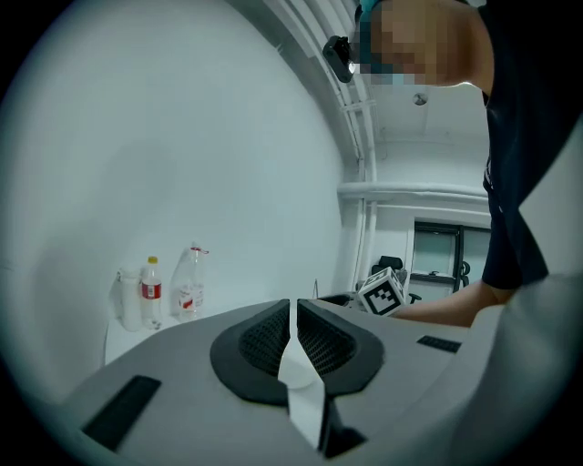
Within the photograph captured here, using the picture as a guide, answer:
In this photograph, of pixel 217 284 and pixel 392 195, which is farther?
pixel 392 195

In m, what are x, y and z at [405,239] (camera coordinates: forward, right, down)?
(1.759, 1.738, 0.122)

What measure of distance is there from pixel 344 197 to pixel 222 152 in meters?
1.906

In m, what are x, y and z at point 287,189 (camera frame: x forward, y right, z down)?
(0.986, -0.038, -0.312)

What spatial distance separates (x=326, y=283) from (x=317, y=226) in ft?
3.076

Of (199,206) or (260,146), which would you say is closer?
(199,206)

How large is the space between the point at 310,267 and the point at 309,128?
1411mm

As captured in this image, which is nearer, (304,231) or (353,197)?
(304,231)

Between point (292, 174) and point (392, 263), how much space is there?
6.221 ft

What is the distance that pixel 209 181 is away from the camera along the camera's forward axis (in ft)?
1.690

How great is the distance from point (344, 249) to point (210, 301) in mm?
2072

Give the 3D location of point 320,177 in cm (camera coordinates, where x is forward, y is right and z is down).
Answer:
(143.4, 30.4, -59.5)

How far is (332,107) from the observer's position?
1705mm

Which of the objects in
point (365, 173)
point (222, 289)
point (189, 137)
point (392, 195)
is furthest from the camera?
point (365, 173)

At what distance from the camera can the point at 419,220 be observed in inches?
69.54

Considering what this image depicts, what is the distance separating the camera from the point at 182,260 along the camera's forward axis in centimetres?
44.4

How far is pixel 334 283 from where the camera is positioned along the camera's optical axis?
2.187m

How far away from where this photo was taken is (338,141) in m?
1.905

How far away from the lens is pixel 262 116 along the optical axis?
697mm

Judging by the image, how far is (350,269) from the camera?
6.589 ft

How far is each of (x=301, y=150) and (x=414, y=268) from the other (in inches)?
98.52

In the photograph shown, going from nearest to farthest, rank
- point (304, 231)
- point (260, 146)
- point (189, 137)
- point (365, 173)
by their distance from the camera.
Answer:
point (189, 137) → point (260, 146) → point (304, 231) → point (365, 173)

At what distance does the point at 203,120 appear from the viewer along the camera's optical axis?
0.432 meters
